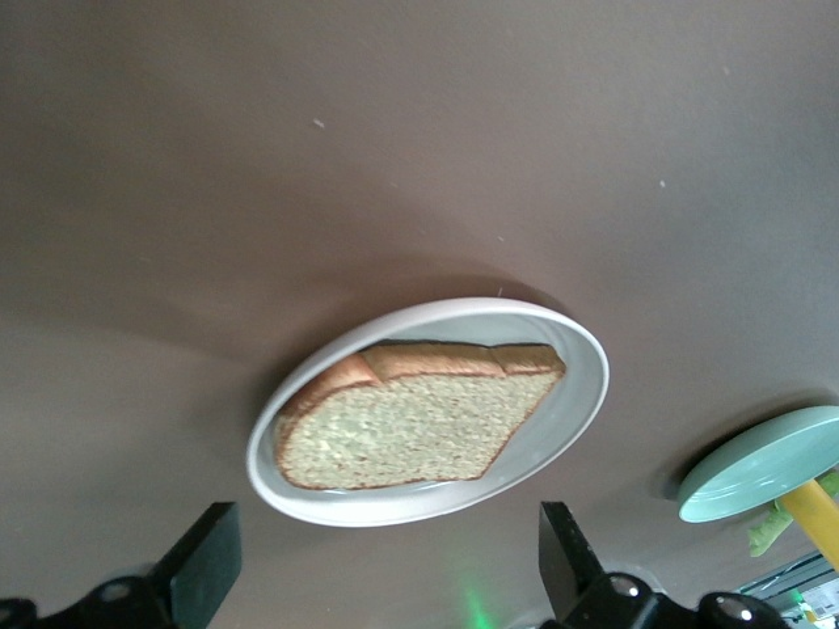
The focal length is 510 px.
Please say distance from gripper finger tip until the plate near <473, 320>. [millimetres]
roughly 107 millimetres

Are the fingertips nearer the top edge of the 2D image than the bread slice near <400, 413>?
No.

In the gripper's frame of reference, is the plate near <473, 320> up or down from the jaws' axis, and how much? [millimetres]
It's 55 millimetres up.

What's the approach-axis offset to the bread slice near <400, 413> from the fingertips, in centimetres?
Around 9 centimetres forward.

